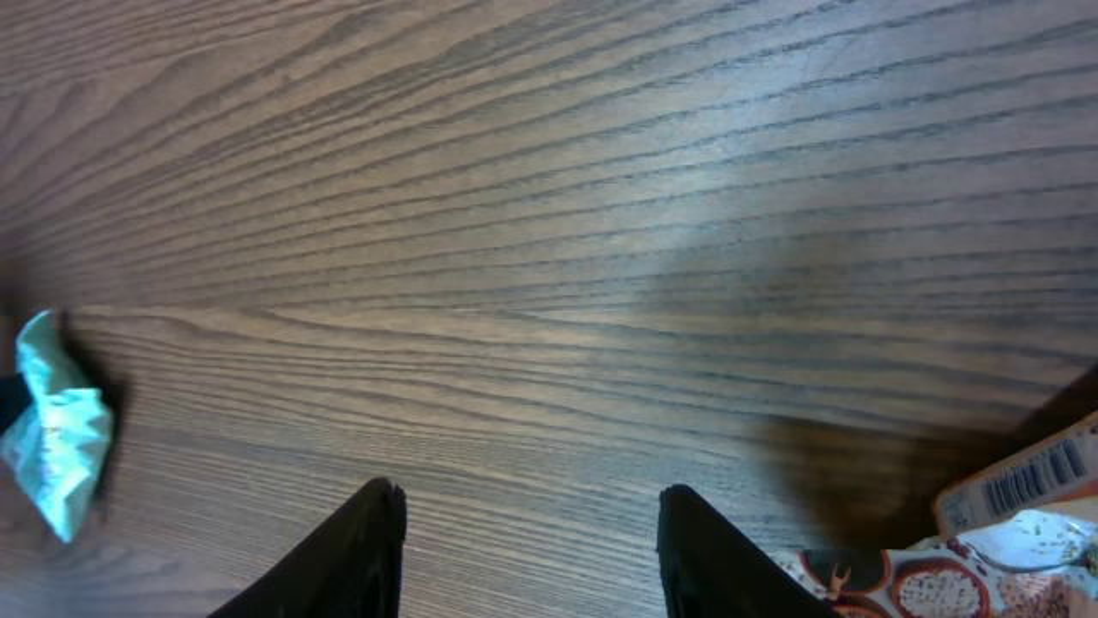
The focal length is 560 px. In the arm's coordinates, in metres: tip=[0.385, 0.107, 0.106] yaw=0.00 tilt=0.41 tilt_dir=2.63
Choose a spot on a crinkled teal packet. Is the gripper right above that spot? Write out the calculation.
Crinkled teal packet: at (55, 440)
Where the gripper would land: (659, 337)
Error right in the picture ~ -0.336 m
Error up in the picture ~ -0.095 m
Picture right, in the arm's axes = (cos(yaw), sin(yaw)) = (cos(0.00), sin(0.00)) = (1.000, 0.000)
Picture up, in the arm's axes = (-sin(yaw), cos(yaw)) = (0.000, 1.000)
Move = error right * picture right + error up * picture up = -0.336 * (1.000, 0.000) + (-0.095) * (0.000, 1.000) = (-0.336, -0.095) m
Target = tip + move = (0.385, 0.107) + (-0.336, -0.095) = (0.049, 0.012) m
Distance to move = sqrt((-0.336)**2 + (-0.095)**2) = 0.349 m
Lined up (within 0.02 m)? 0.349 >= 0.02, so no
